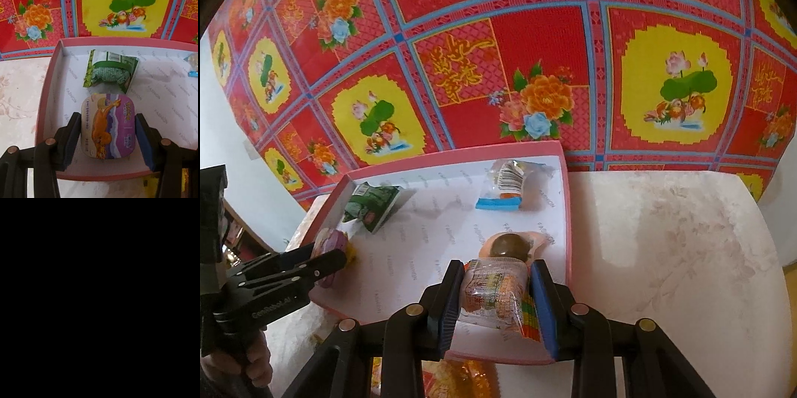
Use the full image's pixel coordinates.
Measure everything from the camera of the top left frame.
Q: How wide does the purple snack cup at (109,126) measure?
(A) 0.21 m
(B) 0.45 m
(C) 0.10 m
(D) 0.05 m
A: D
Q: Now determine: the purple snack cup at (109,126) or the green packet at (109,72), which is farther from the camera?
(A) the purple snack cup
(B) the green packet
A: B
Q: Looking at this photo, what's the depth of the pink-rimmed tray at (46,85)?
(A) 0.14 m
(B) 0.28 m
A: A
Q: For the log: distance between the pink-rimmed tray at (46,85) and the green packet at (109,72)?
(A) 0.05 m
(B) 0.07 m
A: B
